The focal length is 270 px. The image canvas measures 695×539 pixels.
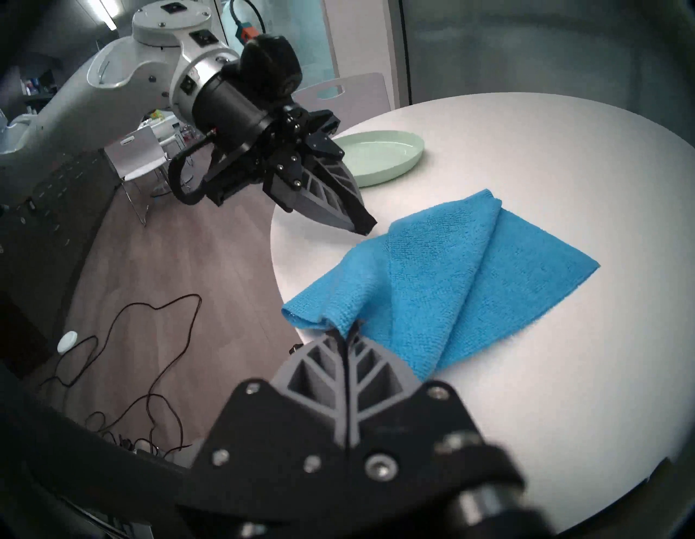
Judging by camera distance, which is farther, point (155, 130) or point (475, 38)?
point (155, 130)

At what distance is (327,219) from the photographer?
22.2cm

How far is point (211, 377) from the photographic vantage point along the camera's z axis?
102.7cm

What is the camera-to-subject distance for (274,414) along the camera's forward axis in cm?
6.5

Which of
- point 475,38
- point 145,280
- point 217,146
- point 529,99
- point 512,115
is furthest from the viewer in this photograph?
point 145,280

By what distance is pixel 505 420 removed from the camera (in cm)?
12.0

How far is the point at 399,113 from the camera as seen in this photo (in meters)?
0.591

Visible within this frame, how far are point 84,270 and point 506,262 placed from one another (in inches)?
117.39

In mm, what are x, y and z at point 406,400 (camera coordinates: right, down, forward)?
(17, 38, 70)

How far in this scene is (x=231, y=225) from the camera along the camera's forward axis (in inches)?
77.46

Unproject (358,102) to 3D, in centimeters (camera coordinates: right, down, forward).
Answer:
(5.7, -64.8, 102.2)

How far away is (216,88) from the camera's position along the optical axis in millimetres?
187

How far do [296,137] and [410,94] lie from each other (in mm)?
1267

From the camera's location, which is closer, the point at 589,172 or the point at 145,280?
the point at 589,172

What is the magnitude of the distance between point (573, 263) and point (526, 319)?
0.237 feet

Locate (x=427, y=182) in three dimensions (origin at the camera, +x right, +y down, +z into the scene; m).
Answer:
(0.101, -0.098, 0.315)

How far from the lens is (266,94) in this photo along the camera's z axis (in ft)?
0.600

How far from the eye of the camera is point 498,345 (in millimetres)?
151

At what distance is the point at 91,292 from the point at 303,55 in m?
2.436

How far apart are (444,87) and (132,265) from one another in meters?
2.320

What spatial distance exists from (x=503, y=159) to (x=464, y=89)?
2.915ft

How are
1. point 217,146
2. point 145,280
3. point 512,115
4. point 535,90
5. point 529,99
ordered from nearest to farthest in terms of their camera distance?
point 217,146 < point 512,115 < point 529,99 < point 535,90 < point 145,280

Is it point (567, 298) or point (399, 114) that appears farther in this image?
point (399, 114)
